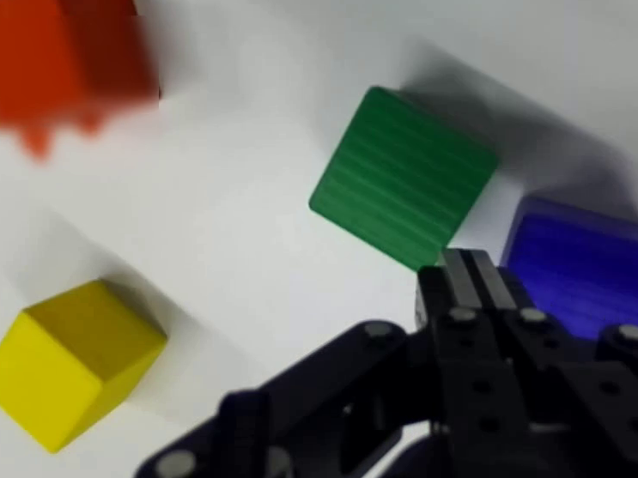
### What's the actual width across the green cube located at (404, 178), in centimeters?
5.0 cm.

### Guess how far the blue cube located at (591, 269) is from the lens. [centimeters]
18.5 cm.

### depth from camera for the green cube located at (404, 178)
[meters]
0.196 m.

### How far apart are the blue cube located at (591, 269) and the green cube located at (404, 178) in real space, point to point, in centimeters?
6.6 cm.

